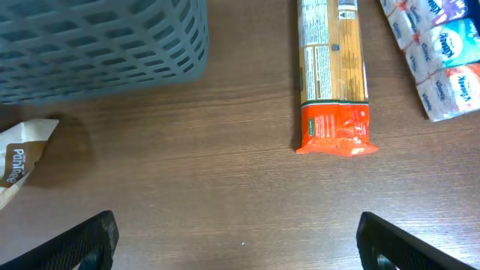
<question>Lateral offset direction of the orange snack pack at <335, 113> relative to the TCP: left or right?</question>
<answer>right</answer>
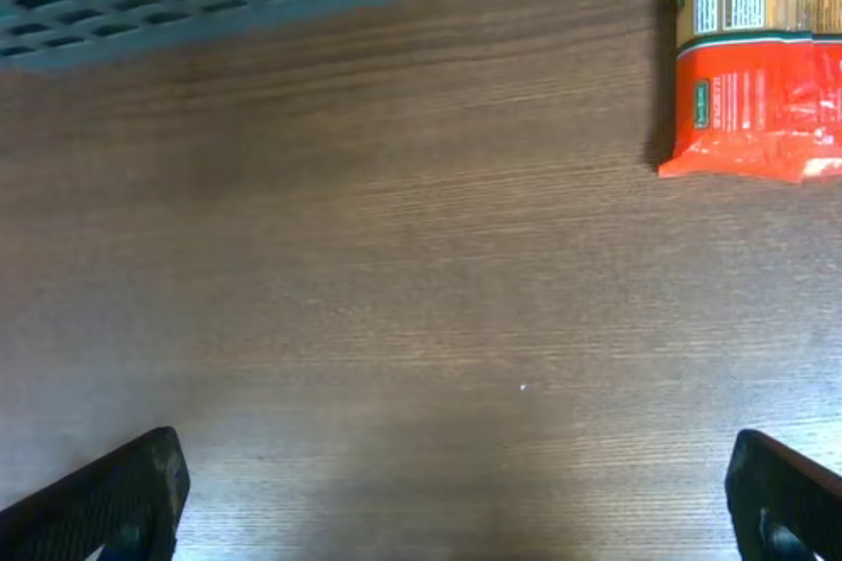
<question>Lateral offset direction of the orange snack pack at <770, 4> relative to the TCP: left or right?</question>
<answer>right</answer>
